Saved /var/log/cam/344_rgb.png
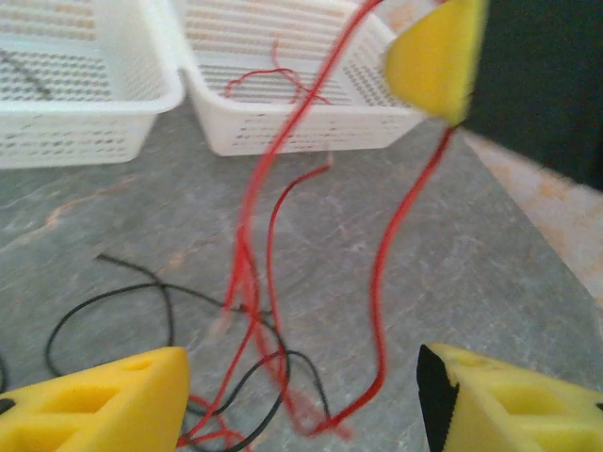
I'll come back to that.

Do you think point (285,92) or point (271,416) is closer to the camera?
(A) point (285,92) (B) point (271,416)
(B)
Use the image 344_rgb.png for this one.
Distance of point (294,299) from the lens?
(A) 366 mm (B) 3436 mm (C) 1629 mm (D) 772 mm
(A)
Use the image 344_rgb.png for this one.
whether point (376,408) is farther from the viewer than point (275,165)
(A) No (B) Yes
(A)
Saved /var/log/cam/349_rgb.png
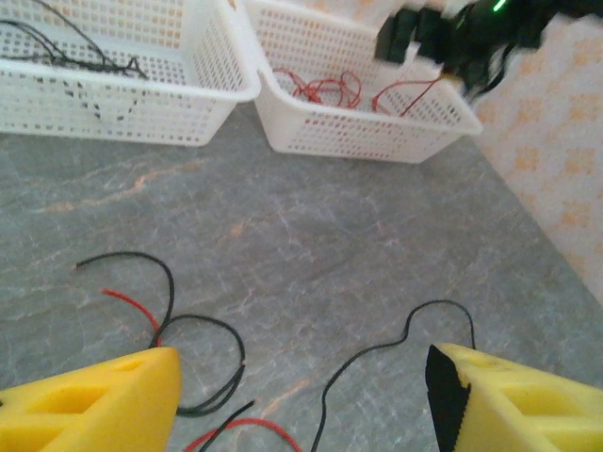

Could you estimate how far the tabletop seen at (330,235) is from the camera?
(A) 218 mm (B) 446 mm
(B)
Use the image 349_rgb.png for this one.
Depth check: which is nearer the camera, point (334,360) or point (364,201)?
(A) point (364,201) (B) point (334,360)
(B)
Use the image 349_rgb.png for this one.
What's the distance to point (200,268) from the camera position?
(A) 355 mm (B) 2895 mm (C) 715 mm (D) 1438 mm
(A)
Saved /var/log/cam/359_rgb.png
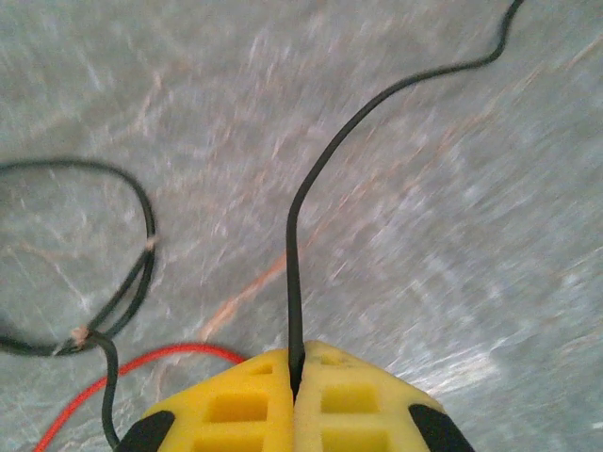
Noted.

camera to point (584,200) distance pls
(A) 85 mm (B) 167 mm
(B)
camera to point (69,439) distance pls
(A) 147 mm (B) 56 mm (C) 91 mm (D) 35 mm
(A)
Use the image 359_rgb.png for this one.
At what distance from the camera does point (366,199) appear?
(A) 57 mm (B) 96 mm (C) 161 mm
(C)
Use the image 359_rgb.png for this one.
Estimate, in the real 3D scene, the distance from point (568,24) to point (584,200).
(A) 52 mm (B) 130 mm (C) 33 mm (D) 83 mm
(D)
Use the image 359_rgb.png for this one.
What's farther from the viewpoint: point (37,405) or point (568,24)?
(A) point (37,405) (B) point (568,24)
(B)
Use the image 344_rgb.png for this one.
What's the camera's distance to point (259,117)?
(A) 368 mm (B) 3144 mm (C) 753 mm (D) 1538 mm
(A)
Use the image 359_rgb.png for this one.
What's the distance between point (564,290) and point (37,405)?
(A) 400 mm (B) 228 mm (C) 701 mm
(B)
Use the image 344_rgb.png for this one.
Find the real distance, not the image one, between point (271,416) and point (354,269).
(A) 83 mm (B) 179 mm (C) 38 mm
(B)
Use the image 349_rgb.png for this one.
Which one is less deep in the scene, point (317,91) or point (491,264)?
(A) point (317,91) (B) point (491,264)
(B)
